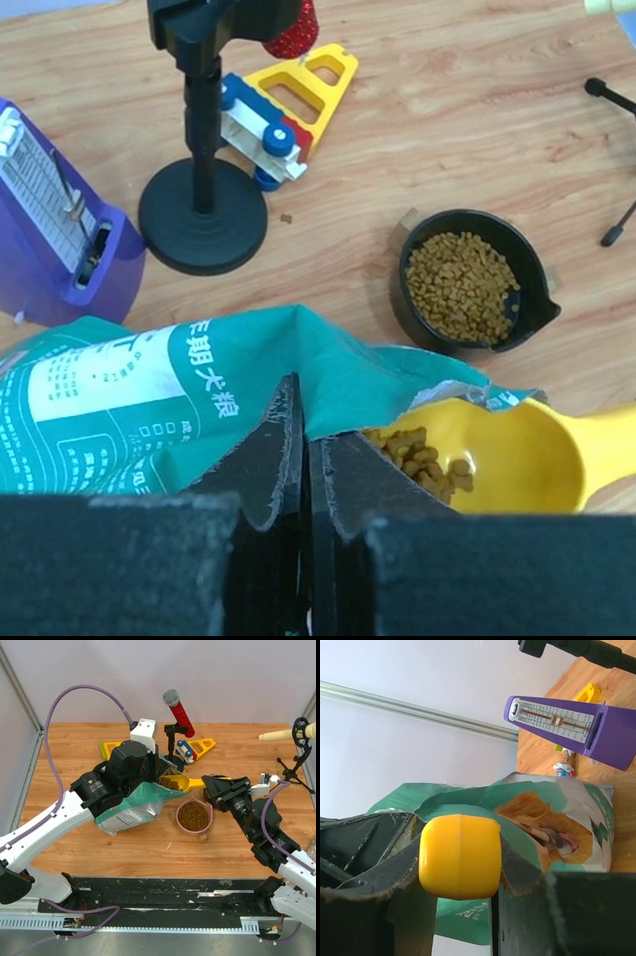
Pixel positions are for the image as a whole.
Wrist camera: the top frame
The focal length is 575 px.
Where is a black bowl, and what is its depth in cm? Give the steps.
Location: (533, 285)
Endpoints: (396, 314), (537, 253)
Size in the image = sqrt((537 - 396)^2 + (314 - 253)^2) = 154 px
True size ≈ 13.1 cm
Distance = focal length * true size / size in the image = 575 * 13.1 / 154 = 48.9 cm
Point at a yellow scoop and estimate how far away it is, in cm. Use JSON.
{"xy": [516, 456], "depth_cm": 20.6}
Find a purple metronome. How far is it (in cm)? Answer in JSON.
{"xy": [40, 212], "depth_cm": 33.5}
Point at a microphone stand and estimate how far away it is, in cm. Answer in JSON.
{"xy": [202, 225], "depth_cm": 48.0}
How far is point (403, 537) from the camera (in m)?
0.033
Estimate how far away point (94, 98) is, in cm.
52.0
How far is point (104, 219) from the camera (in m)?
0.415
